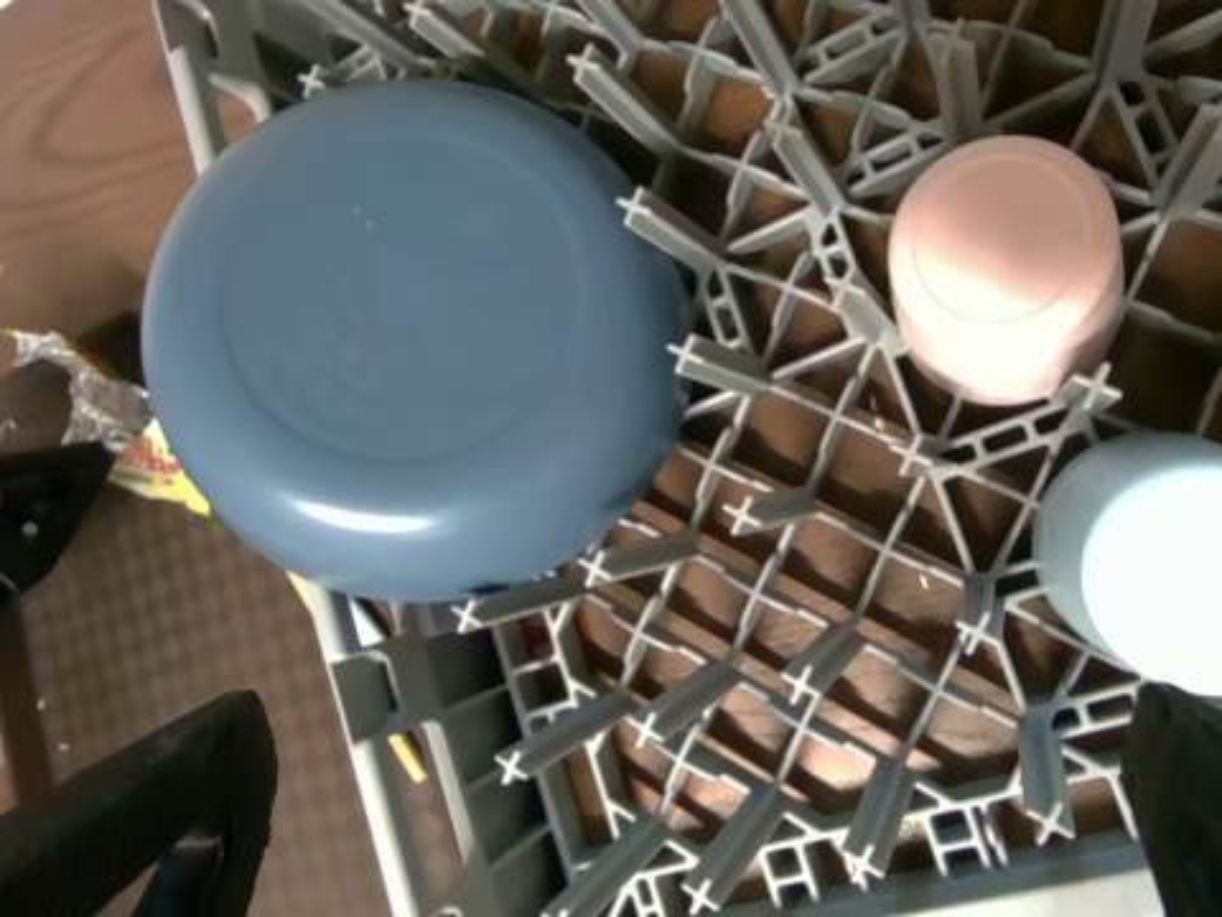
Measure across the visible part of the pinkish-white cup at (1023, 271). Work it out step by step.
Real span ≈ 5.7 cm
Edges: (892, 271), (1123, 271)
Apparent span = 1123 - 892 = 231 px
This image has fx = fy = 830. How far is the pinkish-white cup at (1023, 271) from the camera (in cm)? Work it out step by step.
Distance = focal length × real span / apparent span = 830 × 5.7 / 231 = 20.5 cm
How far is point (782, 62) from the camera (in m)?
0.305
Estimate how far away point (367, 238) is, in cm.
27.3
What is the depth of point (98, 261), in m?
0.483
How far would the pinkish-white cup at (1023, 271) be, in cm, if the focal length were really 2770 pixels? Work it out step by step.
Distance = focal length × real span / apparent span = 2770 × 5.7 / 231 = 68.4 cm
